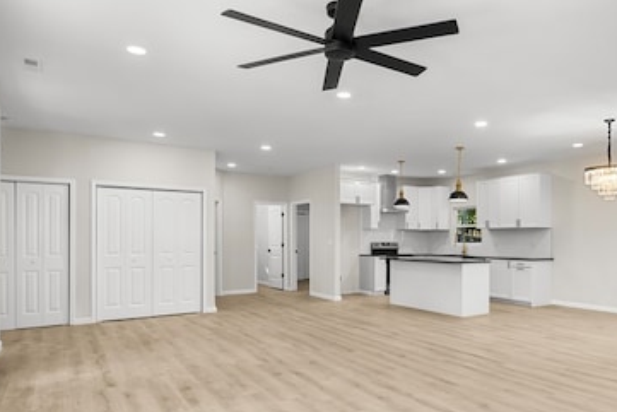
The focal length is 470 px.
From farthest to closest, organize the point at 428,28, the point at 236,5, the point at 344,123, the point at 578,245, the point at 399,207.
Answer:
the point at 399,207, the point at 578,245, the point at 344,123, the point at 236,5, the point at 428,28

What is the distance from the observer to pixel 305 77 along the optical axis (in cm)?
449

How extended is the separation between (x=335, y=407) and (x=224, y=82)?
10.4ft

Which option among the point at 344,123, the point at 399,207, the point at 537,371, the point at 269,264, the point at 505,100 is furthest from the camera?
the point at 269,264

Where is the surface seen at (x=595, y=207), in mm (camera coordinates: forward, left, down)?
(7699, -5062, 27)

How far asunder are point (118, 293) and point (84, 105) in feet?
9.82

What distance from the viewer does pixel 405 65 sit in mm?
3137

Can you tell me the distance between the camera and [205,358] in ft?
16.2

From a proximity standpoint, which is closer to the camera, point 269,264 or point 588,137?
point 588,137

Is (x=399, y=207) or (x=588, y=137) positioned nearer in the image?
(x=588, y=137)

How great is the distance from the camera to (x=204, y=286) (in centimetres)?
800

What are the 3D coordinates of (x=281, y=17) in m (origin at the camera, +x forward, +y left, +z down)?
(3.39, 0.16, -1.29)

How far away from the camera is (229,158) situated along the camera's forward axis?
893 centimetres

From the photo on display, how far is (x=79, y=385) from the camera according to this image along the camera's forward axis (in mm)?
4146

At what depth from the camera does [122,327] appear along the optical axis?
6828mm

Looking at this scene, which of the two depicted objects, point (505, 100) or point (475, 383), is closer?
point (475, 383)

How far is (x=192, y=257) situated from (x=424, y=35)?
20.3ft

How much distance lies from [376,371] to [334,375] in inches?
15.9

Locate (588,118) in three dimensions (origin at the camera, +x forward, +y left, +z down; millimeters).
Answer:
(5604, -3542, -1098)

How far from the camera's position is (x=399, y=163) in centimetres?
932

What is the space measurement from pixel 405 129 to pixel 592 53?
293cm

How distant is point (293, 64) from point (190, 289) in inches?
194

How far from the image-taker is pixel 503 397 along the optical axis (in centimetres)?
337
